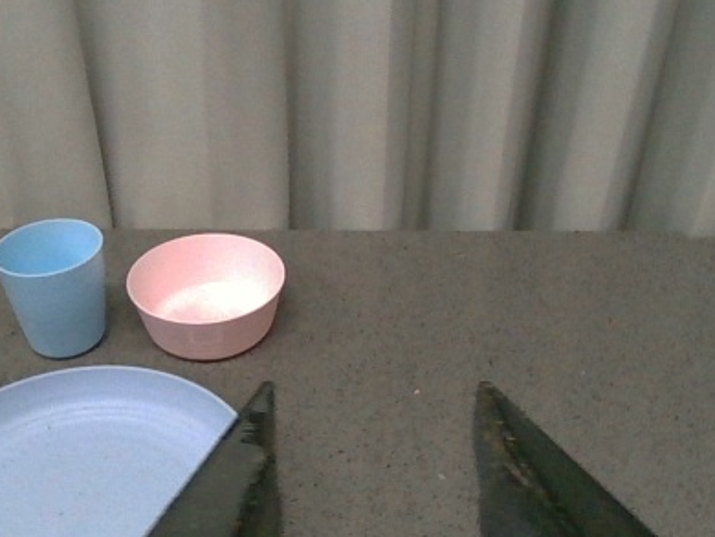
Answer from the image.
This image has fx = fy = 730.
1. From where this photo was taken, how far away is the spot at (701, 409), in centimeters? Roughly is fine.
about 52cm
2. Report the depth value at the spot at (657, 37). Give it in centimeters. Roughly is fine.
about 63cm
3. Estimate depth: the spot at (406, 488). Give it in centimeters. Roughly is fine.
about 45cm
4. How much distance separates the camera from the spot at (528, 171), in centimeters? Roughly is fine.
about 73cm
5. As seen in the photo, which lies farther from the camera: the spot at (259, 90) or the spot at (701, 438)?
the spot at (259, 90)
6. Tell me the distance between the spot at (657, 37) and the spot at (701, 438). Give it in centimeters. Roughly is fine.
about 34cm
